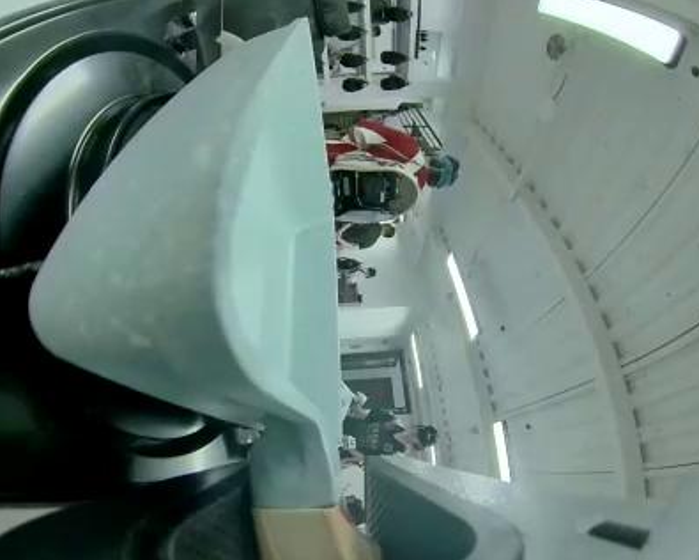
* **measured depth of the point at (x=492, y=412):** 3.10 metres
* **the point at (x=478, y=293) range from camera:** 3.64 metres
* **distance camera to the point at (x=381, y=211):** 1.52 metres
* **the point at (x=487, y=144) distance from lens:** 3.01 metres
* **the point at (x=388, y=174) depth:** 1.35 metres
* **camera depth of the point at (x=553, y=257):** 2.01 metres
